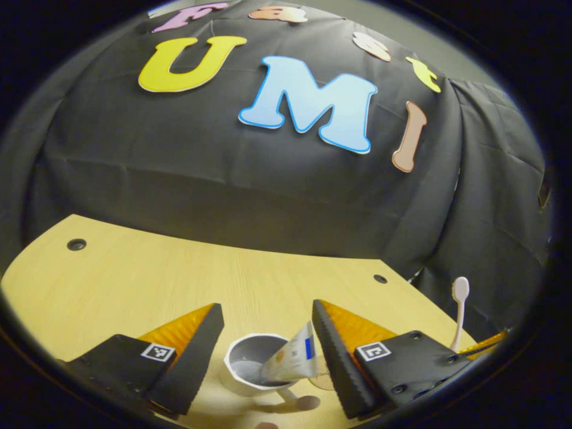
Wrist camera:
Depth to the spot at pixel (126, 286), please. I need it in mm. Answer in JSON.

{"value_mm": 227}

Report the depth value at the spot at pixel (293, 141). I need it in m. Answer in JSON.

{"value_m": 0.463}

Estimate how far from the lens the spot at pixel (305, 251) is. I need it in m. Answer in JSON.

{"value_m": 0.604}

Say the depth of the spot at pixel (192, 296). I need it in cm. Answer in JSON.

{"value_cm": 28.8}

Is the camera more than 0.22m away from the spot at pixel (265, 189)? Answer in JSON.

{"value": true}

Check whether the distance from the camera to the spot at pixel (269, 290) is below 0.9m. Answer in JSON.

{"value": true}

